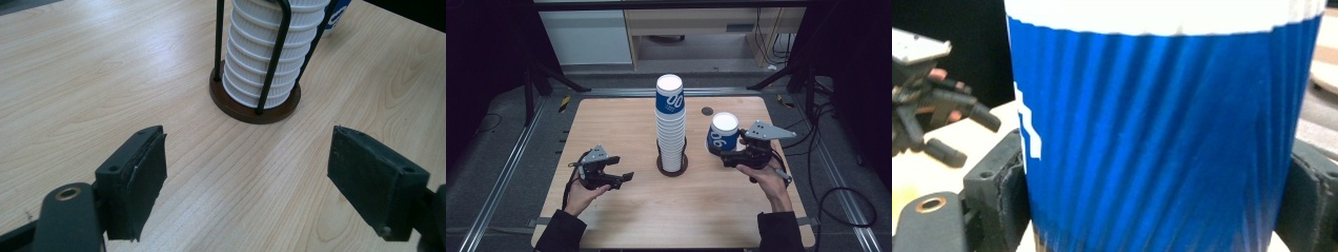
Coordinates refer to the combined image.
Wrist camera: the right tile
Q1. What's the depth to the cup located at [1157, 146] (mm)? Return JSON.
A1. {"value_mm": 48}

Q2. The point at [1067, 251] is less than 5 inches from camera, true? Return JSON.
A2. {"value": true}

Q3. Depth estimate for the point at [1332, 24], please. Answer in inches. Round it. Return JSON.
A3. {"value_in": 47}

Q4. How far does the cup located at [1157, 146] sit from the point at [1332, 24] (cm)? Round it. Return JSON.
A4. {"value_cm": 155}

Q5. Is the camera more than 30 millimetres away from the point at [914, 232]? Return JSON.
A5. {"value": true}

